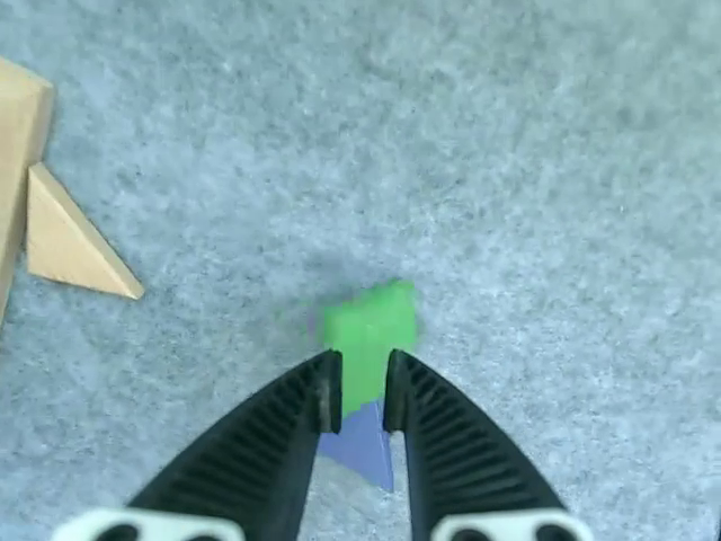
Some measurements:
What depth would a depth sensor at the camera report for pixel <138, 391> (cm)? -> Close to 18.7 cm.
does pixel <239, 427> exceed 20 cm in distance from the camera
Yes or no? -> No.
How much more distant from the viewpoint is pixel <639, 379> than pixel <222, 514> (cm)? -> My estimate is 10.6 cm.
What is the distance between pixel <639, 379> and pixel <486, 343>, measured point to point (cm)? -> It comes to 5.8 cm.
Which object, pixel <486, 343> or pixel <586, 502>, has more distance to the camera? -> That would be pixel <586, 502>.
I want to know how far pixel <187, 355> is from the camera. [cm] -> Its depth is about 18.1 cm.
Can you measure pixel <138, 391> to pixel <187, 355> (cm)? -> Best guess: 2.5 cm.
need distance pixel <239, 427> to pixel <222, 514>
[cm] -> About 2.1 cm.
